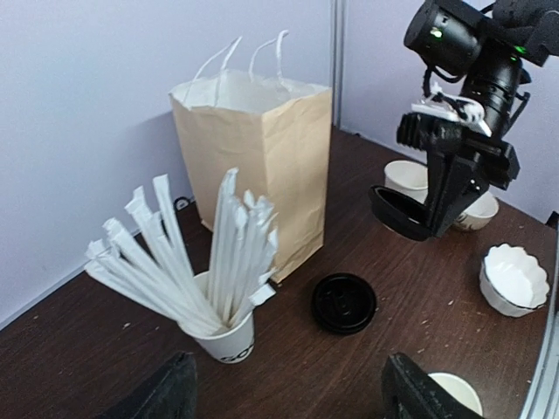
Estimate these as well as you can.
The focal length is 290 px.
1. How far back from the lens is the spot at pixel <365, 87>?
a. 28.3 centimeters
b. 130.5 centimeters
c. 47.1 centimeters
d. 78.4 centimeters
d.
2. depth from camera for the spot at pixel <216, 346>
a. 15.1 centimeters
b. 29.0 centimeters
b.
3. Camera distance of the spot at pixel <213, 17>?
a. 47.8 centimeters
b. 29.1 centimeters
a.
4. Tell me the distance between the spot at pixel <303, 271> and the spot at pixel <319, 264>.
a. 1.8 centimeters
b. 0.7 centimeters
c. 1.2 centimeters
d. 2.9 centimeters
d.
5. Checking: how far is the spot at pixel <352, 113> from the spot at pixel <375, 379>?
a. 76.2 centimeters
b. 28.4 centimeters
c. 46.6 centimeters
a.
6. Does the spot at pixel <375, 379> lie beyond 49 centimeters of the camera?
a. No
b. Yes
a.
